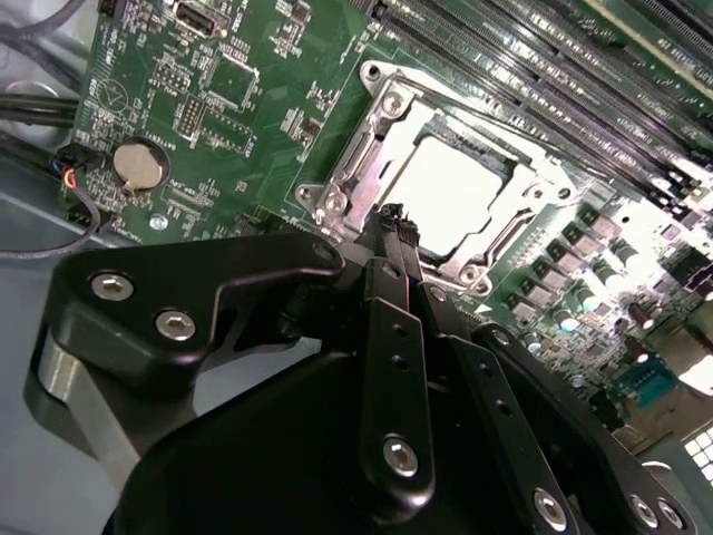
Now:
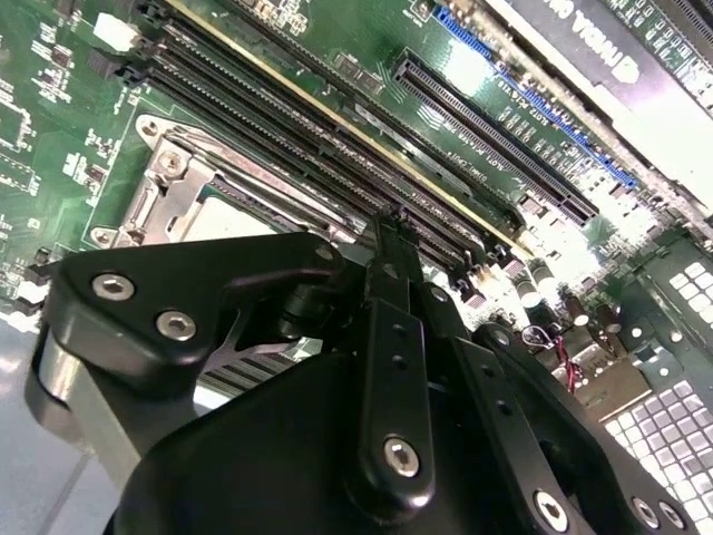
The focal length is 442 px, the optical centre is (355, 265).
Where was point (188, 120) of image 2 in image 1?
[410, 63]
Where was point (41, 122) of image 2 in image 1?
[269, 79]
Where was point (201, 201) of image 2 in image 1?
[416, 143]
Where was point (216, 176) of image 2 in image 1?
[435, 116]
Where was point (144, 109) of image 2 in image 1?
[369, 56]
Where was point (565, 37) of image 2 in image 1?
out of view
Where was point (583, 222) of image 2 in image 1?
out of view
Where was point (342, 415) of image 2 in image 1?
on the gripper
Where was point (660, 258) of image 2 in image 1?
out of view
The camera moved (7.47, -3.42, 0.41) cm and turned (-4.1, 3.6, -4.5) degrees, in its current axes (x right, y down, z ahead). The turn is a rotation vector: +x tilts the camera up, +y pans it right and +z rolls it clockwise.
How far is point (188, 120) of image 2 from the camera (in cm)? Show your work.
Same point in image 1: (410, 63)
Lens distortion: small
With the camera's turn undone = (410, 63) rotated by (4.1, -3.6, 4.5) degrees = (401, 29)
Disparity in x = 401 - 188 = 213 px
Pixels from centre = 401 - 355 = 46 px
Depth = (focal length * move right - pixels from centre * move ahead) / disparity = (442 * 7.47 - 46 * 0.41) / 213 = (3301.74 - 18.86) / 213 = 3282.88 / 213 = 15.4 cm
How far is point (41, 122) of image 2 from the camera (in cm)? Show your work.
Same point in image 1: (269, 79)
Lens distortion: small
With the camera's turn undone = (269, 79) rotated by (4.1, -3.6, 4.5) degrees = (253, 30)
Disparity in x = 253 - 41 = 212 px
Pixels from centre = 253 - 355 = -102 px
Depth = (focal length * move right - pixels from centre * move ahead) / disparity = (442 * 7.47 - (-102) * 0.41) / 212 = (3301.74 - (-41.82)) / 212 = 3343.56 / 212 = 15.8 cm
